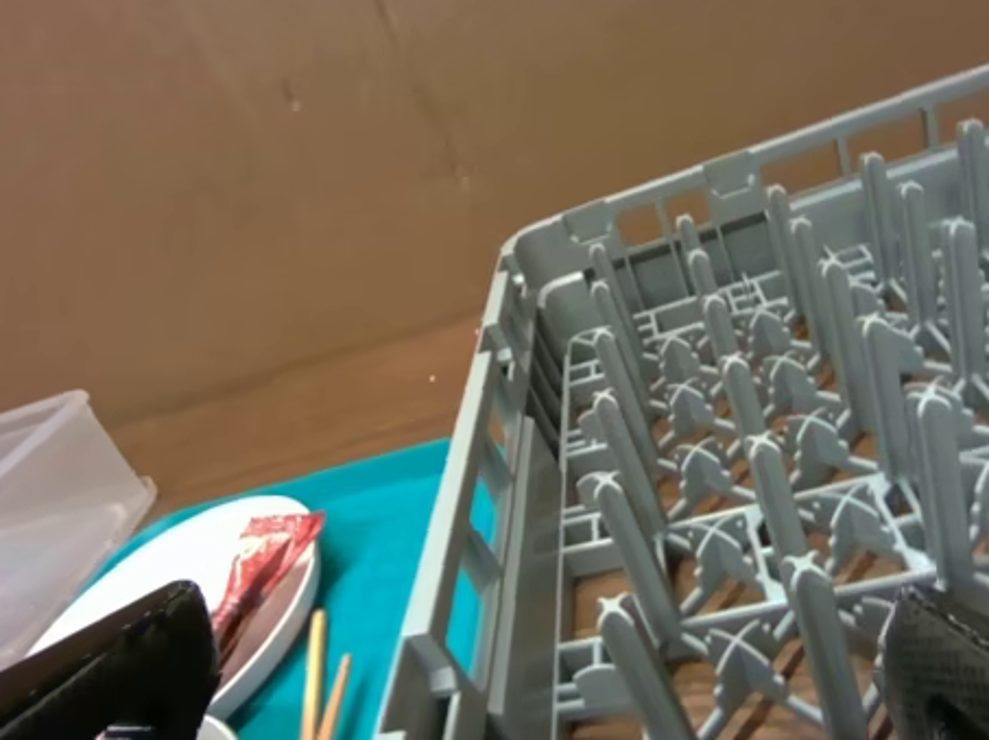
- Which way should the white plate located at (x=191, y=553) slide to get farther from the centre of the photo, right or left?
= left
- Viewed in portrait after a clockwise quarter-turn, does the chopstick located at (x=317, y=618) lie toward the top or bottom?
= top
